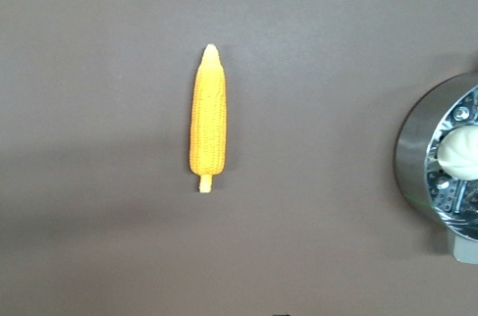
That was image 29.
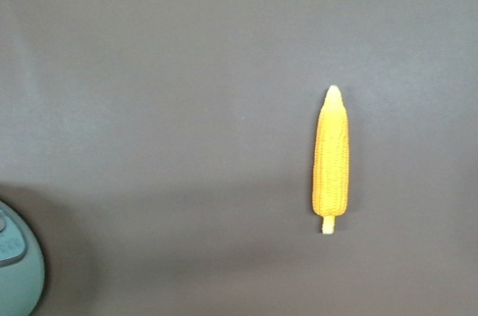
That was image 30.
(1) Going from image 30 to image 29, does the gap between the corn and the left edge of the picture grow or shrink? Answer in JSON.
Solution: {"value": "shrink"}
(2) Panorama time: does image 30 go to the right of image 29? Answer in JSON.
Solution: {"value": "no"}
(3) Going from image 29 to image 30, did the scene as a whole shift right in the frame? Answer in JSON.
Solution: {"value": "yes"}
